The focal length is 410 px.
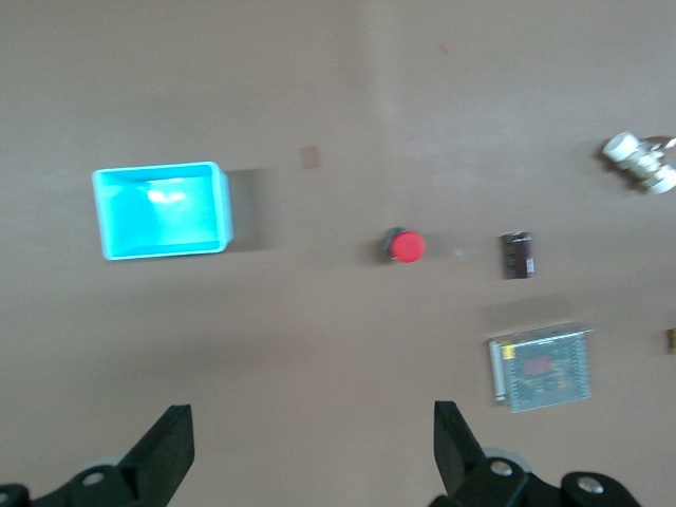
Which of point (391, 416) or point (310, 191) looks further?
point (391, 416)

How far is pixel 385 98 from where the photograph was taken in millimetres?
550

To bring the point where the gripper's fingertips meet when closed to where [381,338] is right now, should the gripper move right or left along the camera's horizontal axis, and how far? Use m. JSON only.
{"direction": "right", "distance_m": 0.069}

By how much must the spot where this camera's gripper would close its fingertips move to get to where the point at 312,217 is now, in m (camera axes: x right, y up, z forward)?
(-0.030, 0.119, 0.402)

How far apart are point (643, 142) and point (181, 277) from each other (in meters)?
0.67

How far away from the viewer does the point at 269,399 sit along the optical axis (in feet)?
1.95

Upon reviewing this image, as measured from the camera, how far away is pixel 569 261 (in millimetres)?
583

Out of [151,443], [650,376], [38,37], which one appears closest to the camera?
[151,443]

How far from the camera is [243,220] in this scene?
56.4cm

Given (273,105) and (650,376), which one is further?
(650,376)

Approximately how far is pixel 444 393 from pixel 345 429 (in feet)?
0.51

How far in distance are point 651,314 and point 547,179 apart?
256 mm

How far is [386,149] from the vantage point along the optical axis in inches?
21.97

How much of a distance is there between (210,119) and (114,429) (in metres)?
0.47

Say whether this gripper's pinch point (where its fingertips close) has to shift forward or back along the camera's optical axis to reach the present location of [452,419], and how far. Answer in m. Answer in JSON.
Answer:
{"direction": "back", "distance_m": 0.032}

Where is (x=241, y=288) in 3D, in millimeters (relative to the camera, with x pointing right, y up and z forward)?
(-140, -43, 575)

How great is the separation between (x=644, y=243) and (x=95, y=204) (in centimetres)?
77.5

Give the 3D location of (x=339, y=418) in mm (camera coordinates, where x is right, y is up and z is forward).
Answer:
(-3, -236, 600)

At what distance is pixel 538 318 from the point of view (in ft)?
1.94

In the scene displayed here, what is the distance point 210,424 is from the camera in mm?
596

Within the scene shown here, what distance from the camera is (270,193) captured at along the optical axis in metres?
0.56

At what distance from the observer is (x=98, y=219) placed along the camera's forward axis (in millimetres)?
558

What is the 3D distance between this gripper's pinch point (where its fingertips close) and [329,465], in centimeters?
50.8

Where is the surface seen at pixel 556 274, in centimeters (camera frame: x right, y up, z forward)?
(30.8, -2.3, 58.4)

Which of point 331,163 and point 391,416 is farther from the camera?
point 391,416

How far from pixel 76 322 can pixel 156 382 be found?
141 millimetres

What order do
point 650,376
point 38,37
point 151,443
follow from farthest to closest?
point 650,376, point 38,37, point 151,443
